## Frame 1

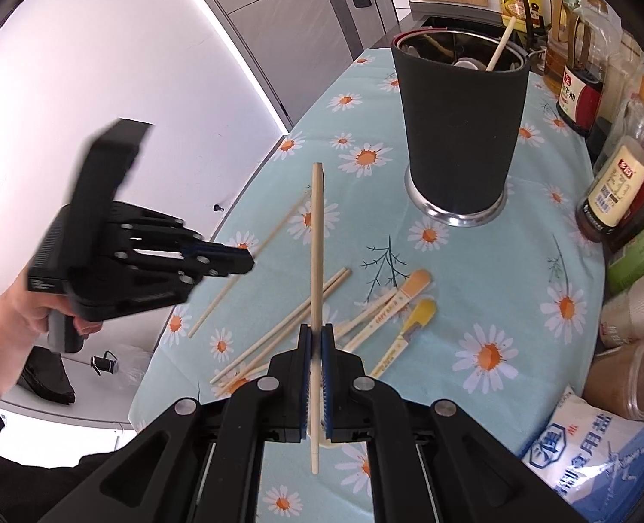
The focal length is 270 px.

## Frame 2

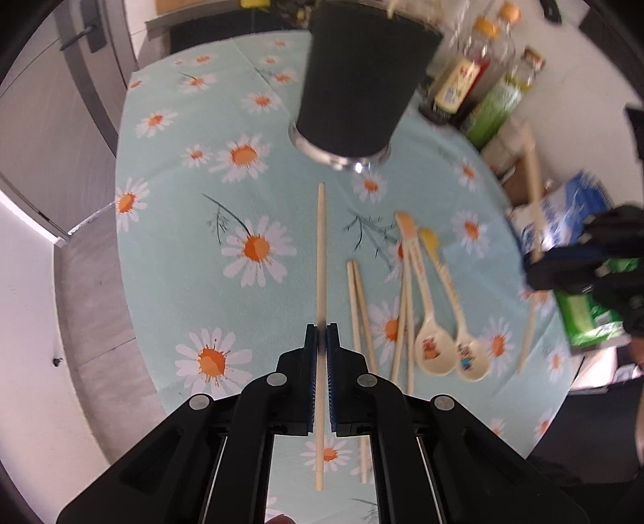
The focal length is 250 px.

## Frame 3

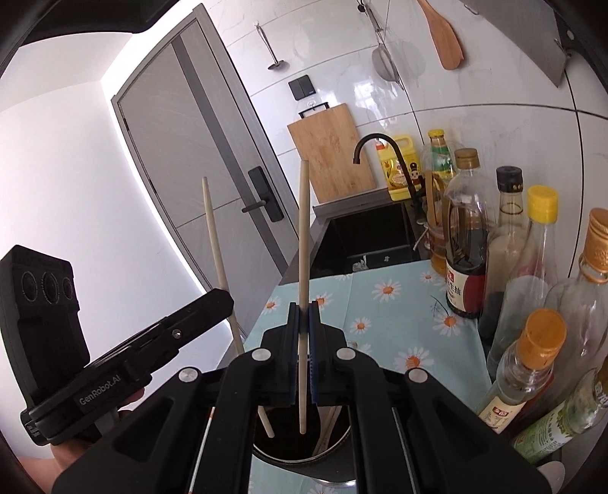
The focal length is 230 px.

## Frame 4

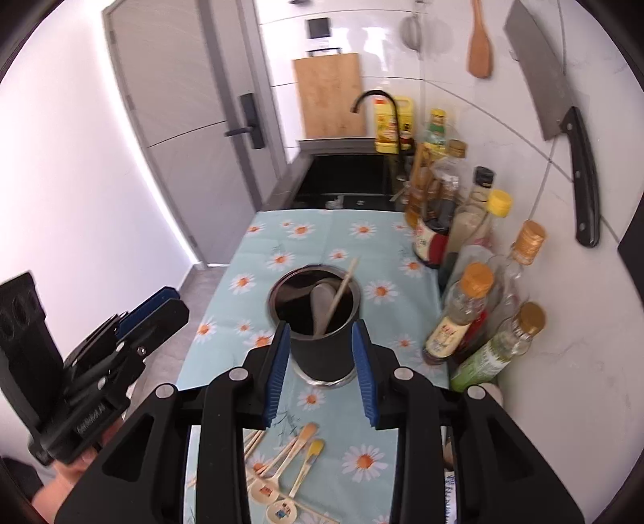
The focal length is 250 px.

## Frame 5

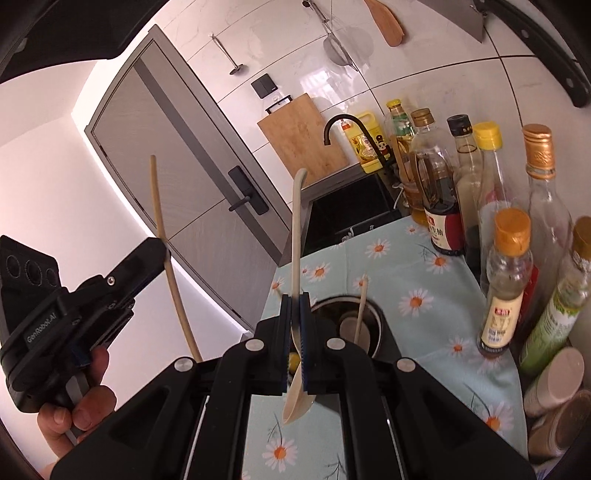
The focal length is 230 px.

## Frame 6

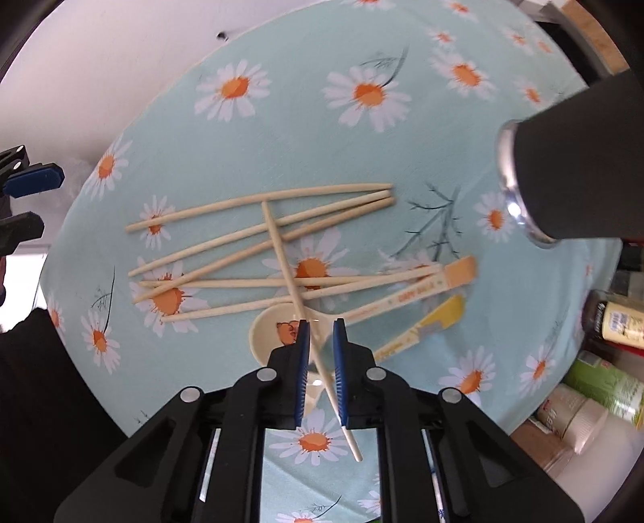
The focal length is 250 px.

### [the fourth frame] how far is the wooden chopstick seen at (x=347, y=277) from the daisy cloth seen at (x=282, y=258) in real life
About 11.7 inches.

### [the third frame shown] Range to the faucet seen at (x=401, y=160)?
Close to 26.8 inches.

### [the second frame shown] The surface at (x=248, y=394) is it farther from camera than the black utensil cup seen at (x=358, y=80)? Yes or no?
no

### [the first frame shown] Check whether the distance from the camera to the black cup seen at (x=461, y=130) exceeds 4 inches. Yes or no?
yes

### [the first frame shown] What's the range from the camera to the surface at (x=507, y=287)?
Close to 7.9 inches.

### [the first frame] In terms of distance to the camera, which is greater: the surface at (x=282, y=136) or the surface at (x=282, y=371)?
The surface at (x=282, y=136) sits farther back.

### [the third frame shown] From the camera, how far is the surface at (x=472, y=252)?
The surface at (x=472, y=252) sits about 10.3 inches away.

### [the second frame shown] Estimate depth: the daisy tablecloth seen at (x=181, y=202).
Around 8.0 inches.

